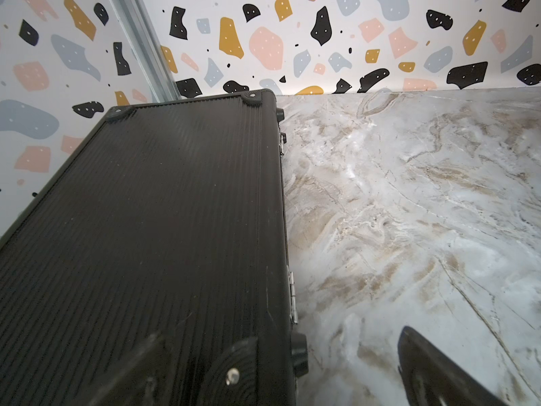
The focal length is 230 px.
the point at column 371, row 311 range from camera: 16.2 centimeters.
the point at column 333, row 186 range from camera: 24.6 centimeters.
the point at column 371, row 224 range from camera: 21.0 centimeters.
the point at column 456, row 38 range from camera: 33.5 centimeters.
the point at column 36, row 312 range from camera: 12.7 centimeters.
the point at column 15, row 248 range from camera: 16.3 centimeters.
